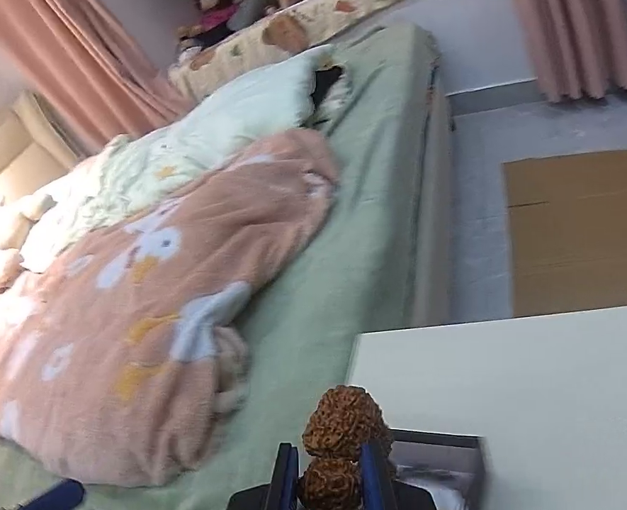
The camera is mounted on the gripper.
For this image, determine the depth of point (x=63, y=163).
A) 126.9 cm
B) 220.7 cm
B
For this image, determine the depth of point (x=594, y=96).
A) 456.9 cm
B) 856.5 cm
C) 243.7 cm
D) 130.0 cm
D
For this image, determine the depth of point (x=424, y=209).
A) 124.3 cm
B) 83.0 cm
B
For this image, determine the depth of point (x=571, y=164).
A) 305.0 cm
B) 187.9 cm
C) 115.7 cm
C
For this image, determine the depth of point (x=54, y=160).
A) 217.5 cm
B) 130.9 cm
A
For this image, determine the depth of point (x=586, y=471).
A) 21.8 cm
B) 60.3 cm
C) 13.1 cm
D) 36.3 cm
A
